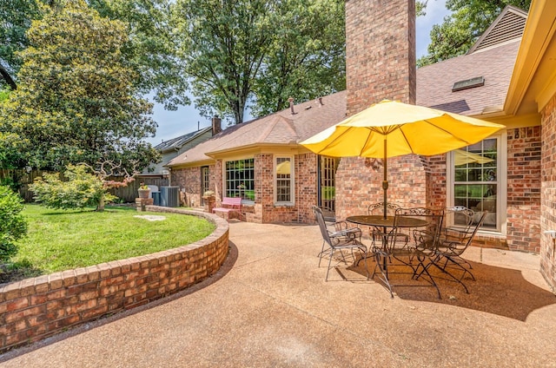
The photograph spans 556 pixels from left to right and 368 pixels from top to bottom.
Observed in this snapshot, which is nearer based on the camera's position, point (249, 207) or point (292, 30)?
point (249, 207)

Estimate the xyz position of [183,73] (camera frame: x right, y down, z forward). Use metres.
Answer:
(-7.30, -8.58, 19.91)

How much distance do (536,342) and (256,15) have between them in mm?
21228

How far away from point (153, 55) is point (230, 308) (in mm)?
20138

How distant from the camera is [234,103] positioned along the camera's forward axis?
21.3 metres

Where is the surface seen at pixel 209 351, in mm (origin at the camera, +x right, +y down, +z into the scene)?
(-609, 1500, 2293)

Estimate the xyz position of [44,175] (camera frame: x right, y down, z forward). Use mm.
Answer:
(-7124, -252, 7848)

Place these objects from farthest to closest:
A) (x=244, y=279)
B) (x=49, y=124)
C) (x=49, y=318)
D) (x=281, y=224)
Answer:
(x=49, y=124), (x=281, y=224), (x=244, y=279), (x=49, y=318)

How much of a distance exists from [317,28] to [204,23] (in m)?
7.82

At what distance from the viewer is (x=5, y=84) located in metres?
18.2

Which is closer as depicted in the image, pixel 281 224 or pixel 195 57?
pixel 281 224

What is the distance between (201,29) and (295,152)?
13.9m

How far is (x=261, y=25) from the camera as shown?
17109 mm

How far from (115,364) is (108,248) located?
2320 millimetres

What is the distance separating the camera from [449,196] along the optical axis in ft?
19.9

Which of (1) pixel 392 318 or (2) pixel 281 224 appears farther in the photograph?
(2) pixel 281 224

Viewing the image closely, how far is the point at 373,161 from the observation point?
6.40 meters

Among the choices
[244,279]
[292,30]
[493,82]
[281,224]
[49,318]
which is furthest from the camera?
[292,30]

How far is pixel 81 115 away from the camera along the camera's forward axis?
12.8 metres

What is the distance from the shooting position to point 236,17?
59.2ft

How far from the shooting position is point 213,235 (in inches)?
180

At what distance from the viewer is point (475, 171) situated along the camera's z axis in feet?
19.0

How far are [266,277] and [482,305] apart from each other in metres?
2.82
